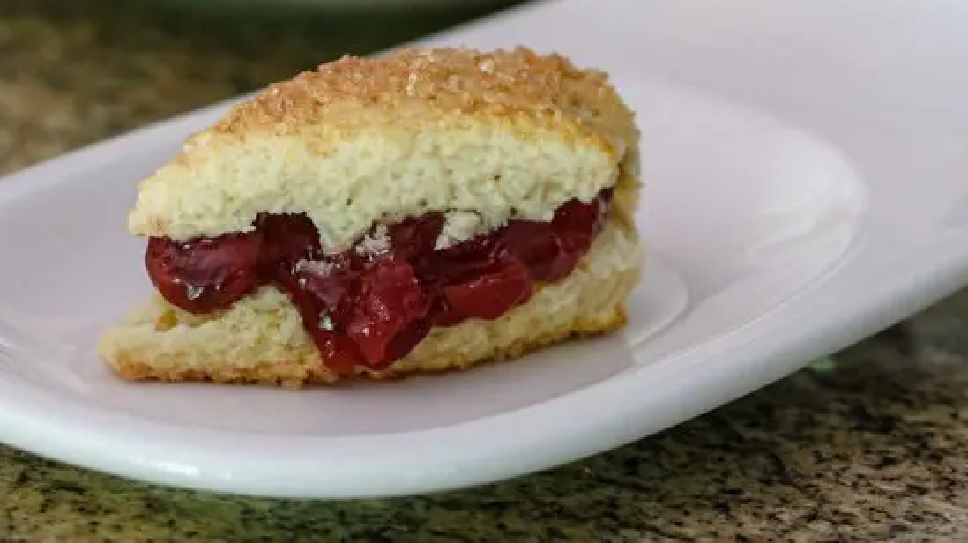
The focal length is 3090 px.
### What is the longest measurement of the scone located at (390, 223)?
about 78 millimetres

